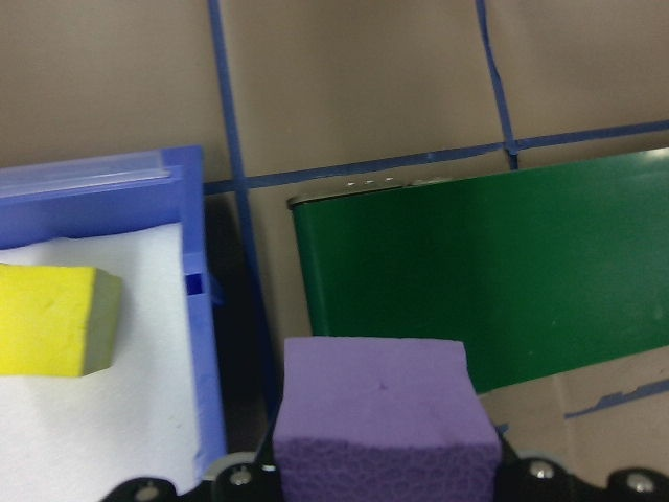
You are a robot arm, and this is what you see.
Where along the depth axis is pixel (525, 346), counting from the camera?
Depth: 0.342 m.

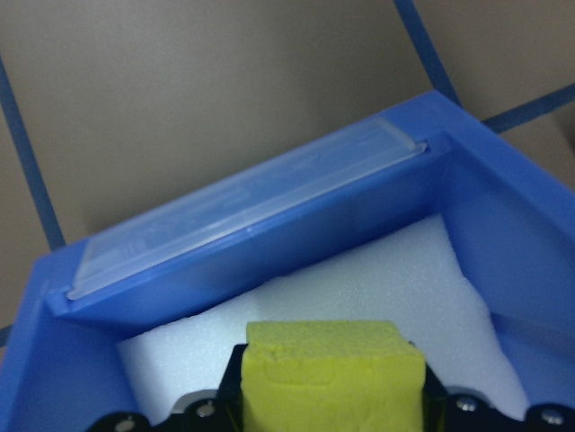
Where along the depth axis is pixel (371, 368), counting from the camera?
Depth: 0.115 m.

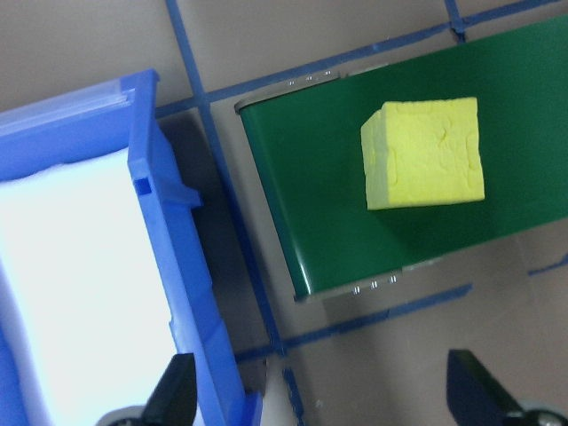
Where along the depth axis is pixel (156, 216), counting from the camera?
Depth: 0.235 m.

